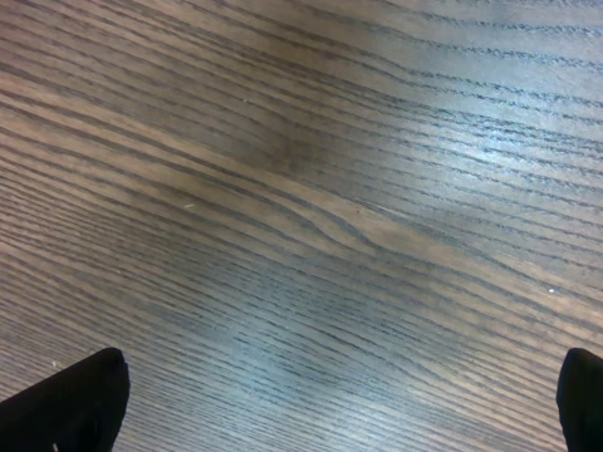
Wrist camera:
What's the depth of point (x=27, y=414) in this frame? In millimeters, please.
Approximately 71 mm.
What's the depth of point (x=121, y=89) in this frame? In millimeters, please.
Approximately 164 mm.
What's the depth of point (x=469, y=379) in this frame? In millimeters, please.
Approximately 167 mm.
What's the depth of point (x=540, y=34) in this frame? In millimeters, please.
Approximately 134 mm.
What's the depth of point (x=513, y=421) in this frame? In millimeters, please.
Approximately 168 mm.
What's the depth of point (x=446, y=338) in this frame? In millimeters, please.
Approximately 165 mm.
